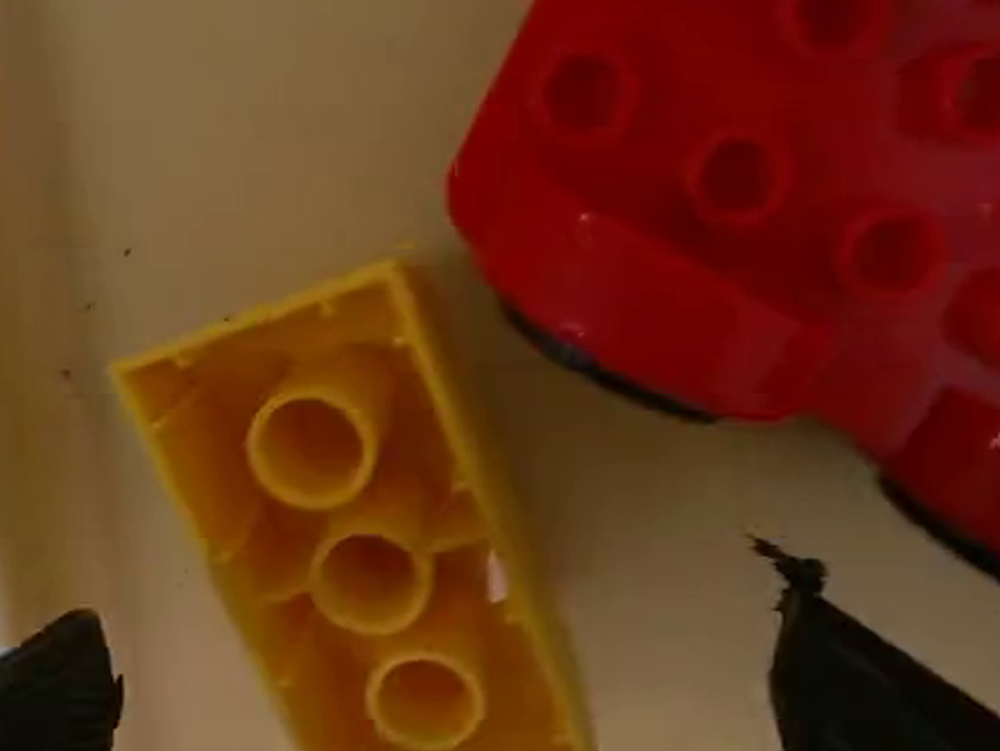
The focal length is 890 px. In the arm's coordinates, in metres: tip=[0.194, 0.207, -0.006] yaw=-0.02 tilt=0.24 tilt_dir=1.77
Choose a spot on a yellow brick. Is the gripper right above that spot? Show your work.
Yellow brick: at (514, 627)
Going straight down, the gripper lands at: (444, 633)
Offset right in the picture ~ 0.008 m
Offset up in the picture ~ -0.001 m
Picture right, in the arm's axes = (cos(yaw), sin(yaw)) = (cos(-0.02), sin(-0.02)) = (1.000, -0.020)
Picture up, in the arm's axes = (-sin(yaw), cos(yaw)) = (0.020, 1.000)
Move = offset right * picture right + offset up * picture up = 0.008 * (1.000, -0.020) + (-0.001) * (0.020, 1.000) = (0.008, -0.001) m
Target = tip + move = (0.194, 0.207) + (0.008, -0.001) = (0.202, 0.206) m
Length of the move = sqrt(0.008**2 + (-0.001)**2) = 0.008 m
Lined up (within 0.02 m)? 0.008 < 0.02, so yes
